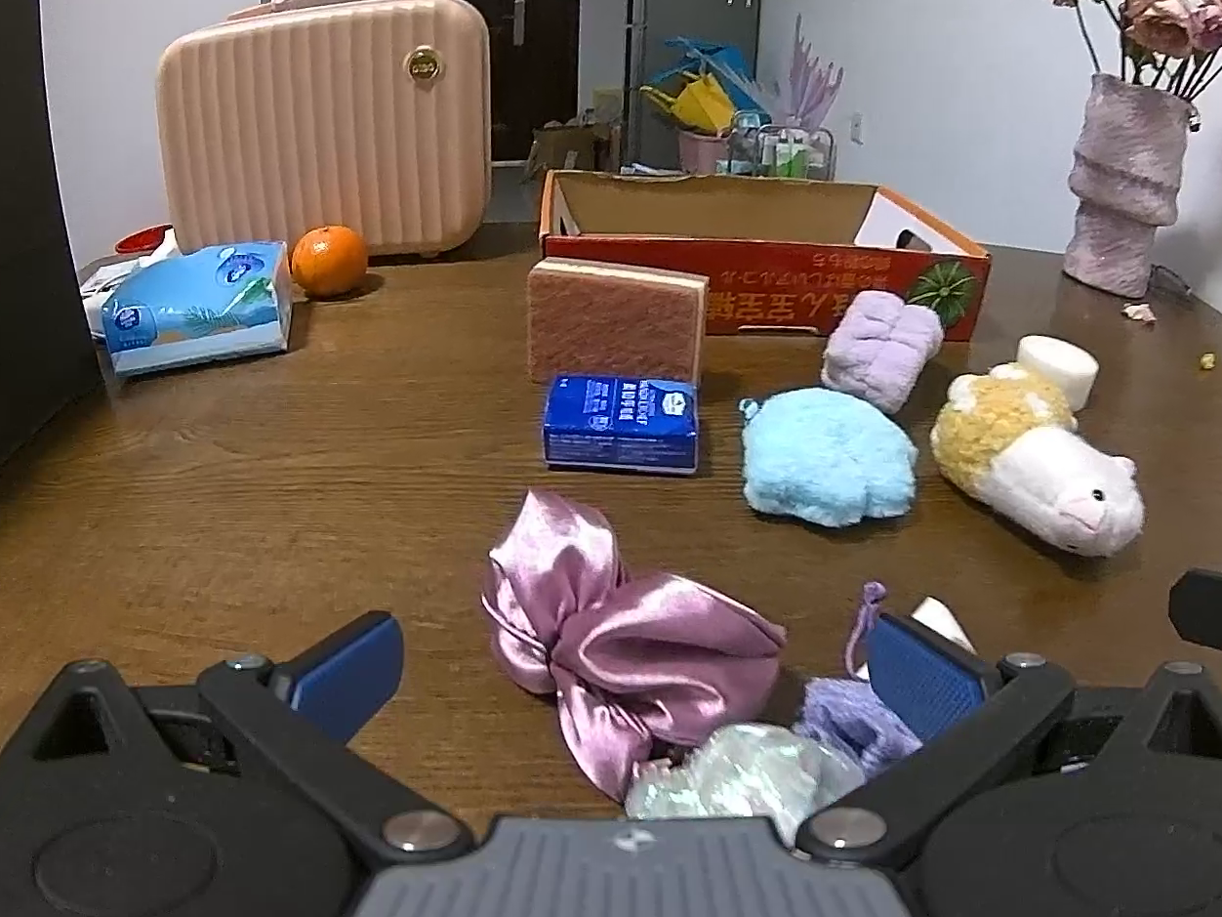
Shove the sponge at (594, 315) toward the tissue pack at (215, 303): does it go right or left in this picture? left
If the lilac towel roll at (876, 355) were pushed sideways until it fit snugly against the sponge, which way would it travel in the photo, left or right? left
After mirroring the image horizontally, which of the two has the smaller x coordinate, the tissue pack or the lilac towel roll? the lilac towel roll
